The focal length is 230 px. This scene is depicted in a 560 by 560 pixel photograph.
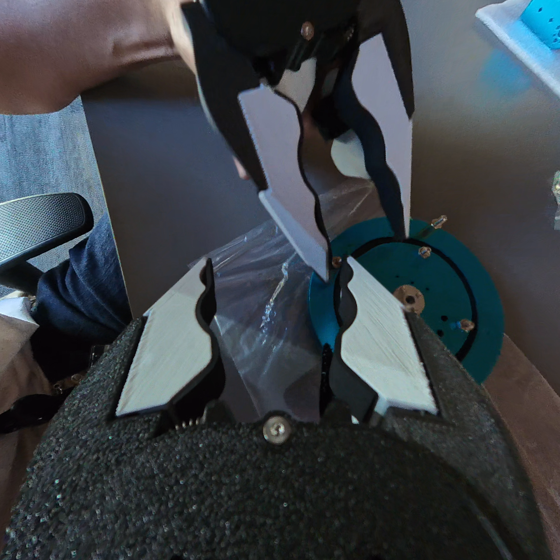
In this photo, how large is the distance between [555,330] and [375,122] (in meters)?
0.195

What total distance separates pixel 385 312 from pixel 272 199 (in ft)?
0.238

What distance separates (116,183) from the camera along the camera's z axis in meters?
0.201

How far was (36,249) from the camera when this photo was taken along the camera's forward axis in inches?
12.28

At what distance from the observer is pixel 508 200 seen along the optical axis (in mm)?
198

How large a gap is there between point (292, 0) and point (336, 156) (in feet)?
0.279

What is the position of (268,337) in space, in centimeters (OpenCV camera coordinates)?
(-0.8, 4.1, 16.6)

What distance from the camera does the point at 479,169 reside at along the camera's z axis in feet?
0.680

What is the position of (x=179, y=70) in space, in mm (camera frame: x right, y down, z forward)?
(-102, -213, 239)

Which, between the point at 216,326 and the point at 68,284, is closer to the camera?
the point at 216,326

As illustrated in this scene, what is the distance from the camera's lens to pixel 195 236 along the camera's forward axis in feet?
0.615

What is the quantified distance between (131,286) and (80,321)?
0.652 ft

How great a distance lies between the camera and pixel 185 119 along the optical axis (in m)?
0.221

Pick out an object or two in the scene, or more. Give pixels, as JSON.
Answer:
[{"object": "brass standoff", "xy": [335, 261]}]

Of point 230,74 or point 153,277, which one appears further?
point 153,277

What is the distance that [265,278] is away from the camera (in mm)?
178

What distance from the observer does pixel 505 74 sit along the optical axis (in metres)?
0.240
